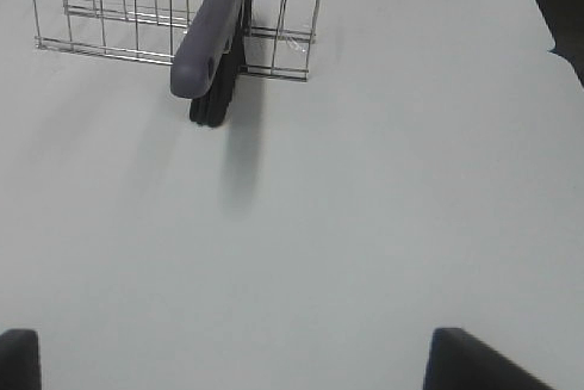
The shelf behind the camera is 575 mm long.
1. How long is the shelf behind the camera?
The shelf behind the camera is 575 mm long.
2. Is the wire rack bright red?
No, the wire rack is silver.
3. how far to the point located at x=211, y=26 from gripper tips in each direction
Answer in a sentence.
The TCP reaches the point located at x=211, y=26 after a tool-frame translation of 0.8 centimetres to the left, 4.4 centimetres up and 37.4 centimetres forward.
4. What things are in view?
Wire rack, dark-handled object, pale surface, black gripper tips
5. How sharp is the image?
Slightly soft and grainy
